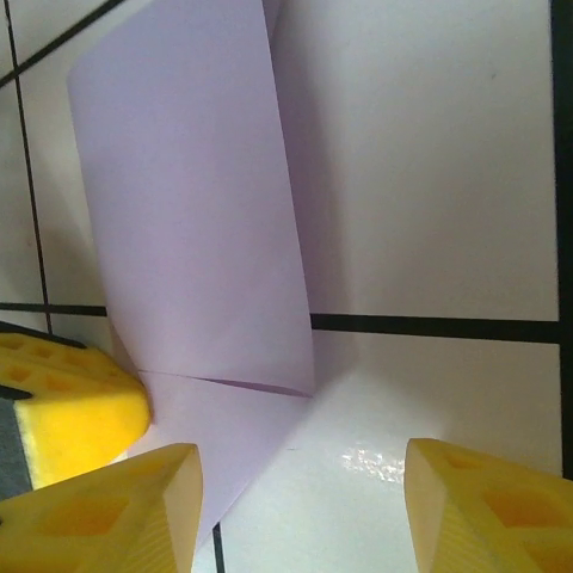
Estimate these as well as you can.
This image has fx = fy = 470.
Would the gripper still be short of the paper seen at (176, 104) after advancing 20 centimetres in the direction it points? No.
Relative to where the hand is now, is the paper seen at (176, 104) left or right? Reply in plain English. With respect to the fingers, the paper seen at (176, 104) is located on the left.
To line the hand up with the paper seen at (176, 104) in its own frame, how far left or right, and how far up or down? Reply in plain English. The in-plane displacement from the gripper axis to the paper seen at (176, 104) amounts to 3.6 centimetres to the left and 6.0 centimetres up.
